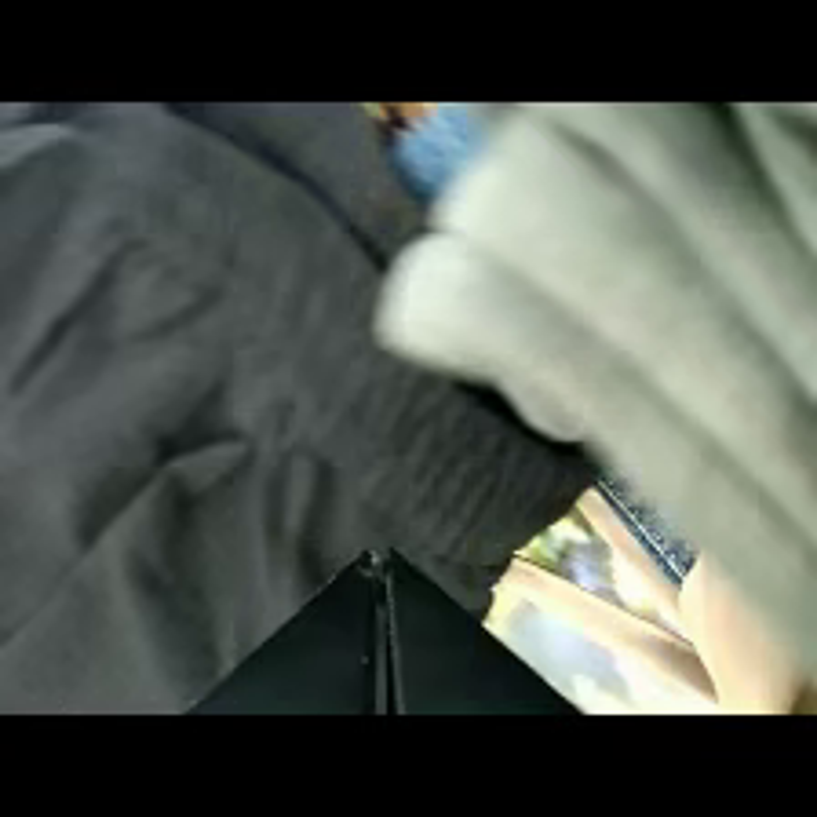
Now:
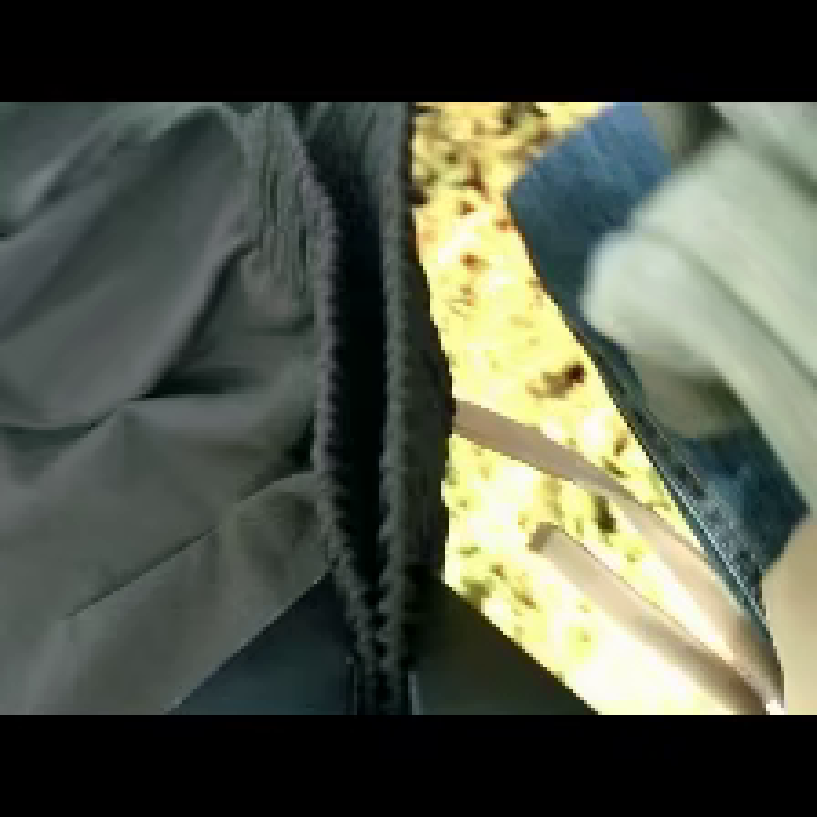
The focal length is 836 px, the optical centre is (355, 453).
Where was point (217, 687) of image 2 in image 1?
on the gripper
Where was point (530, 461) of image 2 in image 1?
moved
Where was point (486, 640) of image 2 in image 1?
on the gripper
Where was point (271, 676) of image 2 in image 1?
on the gripper
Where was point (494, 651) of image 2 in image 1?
on the gripper
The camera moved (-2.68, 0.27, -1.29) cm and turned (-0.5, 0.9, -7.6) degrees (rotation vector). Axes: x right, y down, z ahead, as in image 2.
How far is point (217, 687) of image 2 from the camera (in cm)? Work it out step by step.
Same point in image 1: it moves with the camera, so can't triangulate
Depth: about 10.7 cm
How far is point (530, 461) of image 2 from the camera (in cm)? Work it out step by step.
Same point in image 1: it moved, so can't triangulate
Depth: about 24.0 cm
